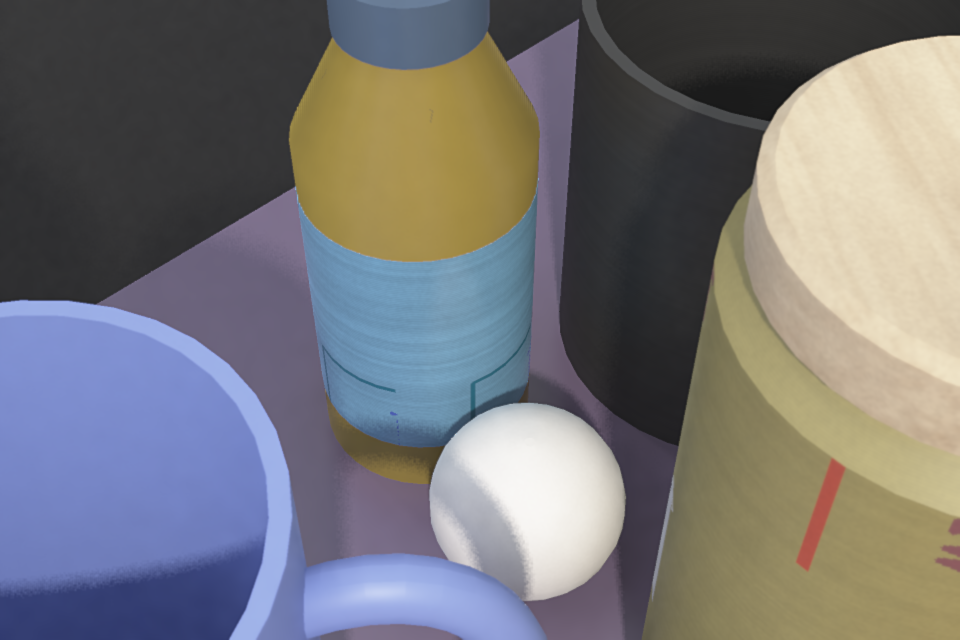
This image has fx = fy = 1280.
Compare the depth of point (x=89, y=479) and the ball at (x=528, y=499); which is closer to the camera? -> point (x=89, y=479)
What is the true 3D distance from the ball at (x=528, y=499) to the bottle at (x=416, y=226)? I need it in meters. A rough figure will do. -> 0.06m
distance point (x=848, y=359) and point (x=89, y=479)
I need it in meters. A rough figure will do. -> 0.13m
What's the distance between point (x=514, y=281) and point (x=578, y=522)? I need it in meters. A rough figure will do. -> 0.05m
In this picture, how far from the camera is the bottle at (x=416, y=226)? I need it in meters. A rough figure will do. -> 0.25m
